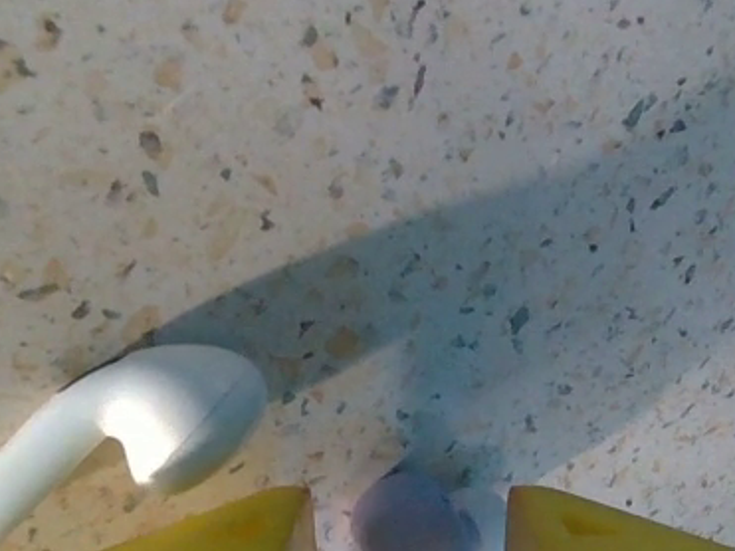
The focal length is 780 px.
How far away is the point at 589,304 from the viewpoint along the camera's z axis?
11.2cm

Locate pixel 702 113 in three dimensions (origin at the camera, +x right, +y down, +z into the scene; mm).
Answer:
(47, -23, 106)

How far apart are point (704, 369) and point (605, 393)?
25 mm

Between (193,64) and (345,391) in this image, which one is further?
(345,391)

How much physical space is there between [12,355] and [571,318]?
7.3 centimetres

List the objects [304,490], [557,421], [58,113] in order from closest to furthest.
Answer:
[58,113] < [304,490] < [557,421]

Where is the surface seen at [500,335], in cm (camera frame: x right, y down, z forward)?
(1.8, 0.8, 10.6)

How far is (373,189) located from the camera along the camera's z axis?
8.5 cm

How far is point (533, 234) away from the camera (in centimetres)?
10.0

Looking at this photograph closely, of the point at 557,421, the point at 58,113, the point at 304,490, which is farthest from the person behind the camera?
the point at 557,421

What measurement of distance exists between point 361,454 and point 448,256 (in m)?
0.029

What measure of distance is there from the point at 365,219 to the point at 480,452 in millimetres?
47

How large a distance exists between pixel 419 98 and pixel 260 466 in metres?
0.048

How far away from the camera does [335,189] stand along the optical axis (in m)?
0.083

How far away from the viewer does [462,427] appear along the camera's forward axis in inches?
4.36

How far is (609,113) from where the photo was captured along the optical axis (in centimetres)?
9.8

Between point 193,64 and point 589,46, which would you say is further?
point 589,46

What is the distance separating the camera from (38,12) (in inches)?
2.44

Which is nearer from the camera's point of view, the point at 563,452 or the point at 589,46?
the point at 589,46

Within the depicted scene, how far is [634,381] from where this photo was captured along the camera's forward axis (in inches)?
5.01

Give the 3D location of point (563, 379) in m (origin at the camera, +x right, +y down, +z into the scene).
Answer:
(0.030, 0.016, 0.117)

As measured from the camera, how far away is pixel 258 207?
0.260 feet

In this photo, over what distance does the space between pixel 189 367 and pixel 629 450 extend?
0.090 metres
